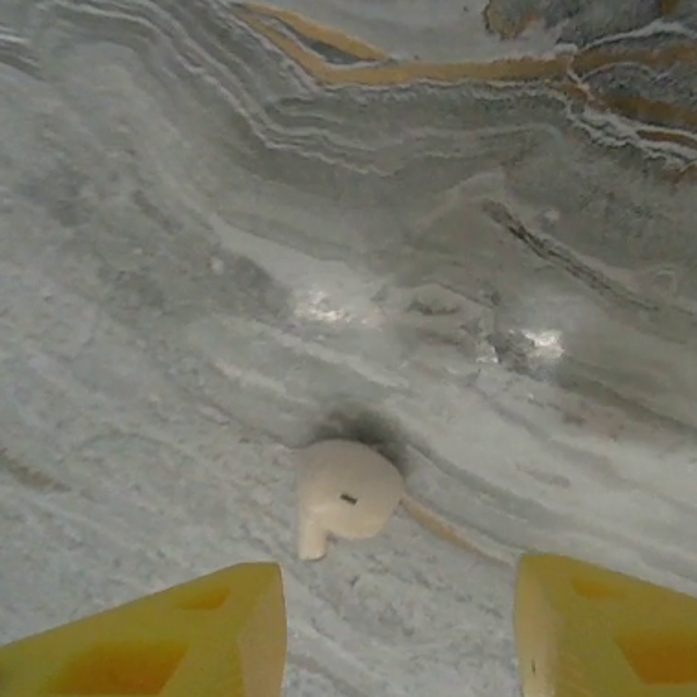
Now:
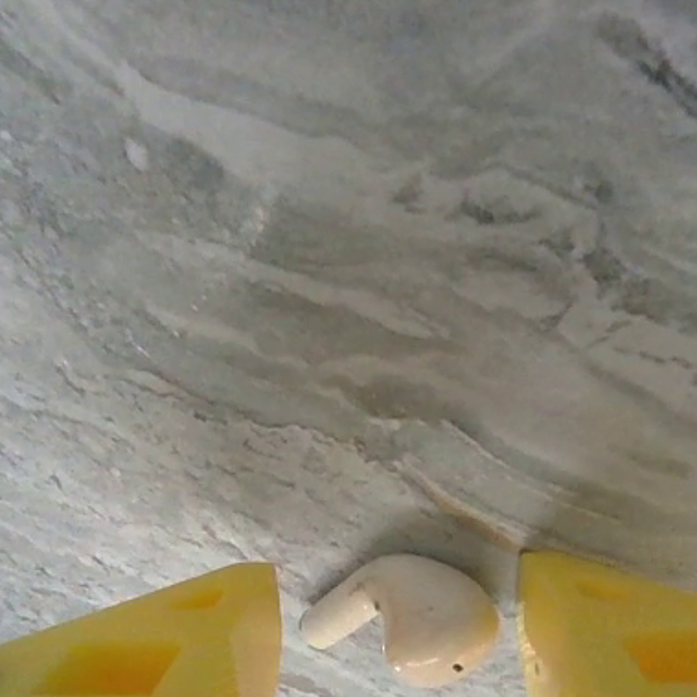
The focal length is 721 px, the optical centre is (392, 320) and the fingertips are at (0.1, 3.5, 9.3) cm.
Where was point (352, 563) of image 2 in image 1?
[346, 555]
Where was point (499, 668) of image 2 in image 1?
[456, 647]
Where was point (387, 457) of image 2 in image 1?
[370, 471]
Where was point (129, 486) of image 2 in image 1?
[190, 493]
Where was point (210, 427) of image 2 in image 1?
[251, 448]
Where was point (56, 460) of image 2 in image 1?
[140, 472]
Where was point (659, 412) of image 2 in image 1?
[544, 441]
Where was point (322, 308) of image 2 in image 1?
[328, 365]
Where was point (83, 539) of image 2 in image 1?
[152, 537]
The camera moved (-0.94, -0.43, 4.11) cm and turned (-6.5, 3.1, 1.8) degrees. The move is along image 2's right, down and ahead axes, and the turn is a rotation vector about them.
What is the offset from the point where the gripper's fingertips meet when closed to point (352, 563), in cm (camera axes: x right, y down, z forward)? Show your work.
Match in image 1: (346, 555)
Lens distortion: small
With the camera's turn undone = (346, 555) rotated by (6.5, -3.1, -1.8) degrees = (315, 470)
Disparity in y = 470 - 563 = -93 px
Pixels from centre = 470 - 320 = 150 px
Depth = (focal length · move down - pixels from centre · move ahead) / disparity = (721 · (-0.43) - 150 · 4.11) / (-93) = (-310.03 - 616.5) / (-93) = -926.53 / (-93) = 10.0 cm
Right of the camera = (x - centre x) · depth / focal length = (352 - 392) · 10.0 / 721 = -0.6 cm
Down from the camera = (y - centre y) · depth / focal length = (563 - 320) · 10.0 / 721 = 3.4 cm
From the fingertips = (right, down, depth) - fingertips = (-0.6, 3.4, 10.0) - (0.1, 3.5, 9.3) = (-0.7, -0.1, 0.7) cm
If I closed now, would that point be between the fingertips? maybe
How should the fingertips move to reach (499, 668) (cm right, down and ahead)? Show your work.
Match in image 1: (456, 647)
Lens distortion: small
With the camera's turn undone = (456, 647) rotated by (6.5, -3.1, -1.8) degrees = (423, 550)
Disparity in y = 550 - 668 = -118 px
Pixels from centre = 550 - 320 = 230 px
Depth = (focal length · move down - pixels from centre · move ahead) / disparity = (721 · (-0.43) - 230 · 4.11) / (-118) = (-310.03 - 945.3) / (-118) = -1255.33 / (-118) = 10.6 cm
Right of the camera = (x - centre x) · depth / focal length = (499 - 392) · 10.6 / 721 = 1.6 cm
Down from the camera = (y - centre y) · depth / focal length = (668 - 320) · 10.6 / 721 = 5.1 cm
From the fingertips = (right, down, depth) - fingertips = (1.6, 5.1, 10.6) - (0.1, 3.5, 9.3) = (1.5, 1.6, 1.3) cm
If I closed now, would that point be between the fingertips? no
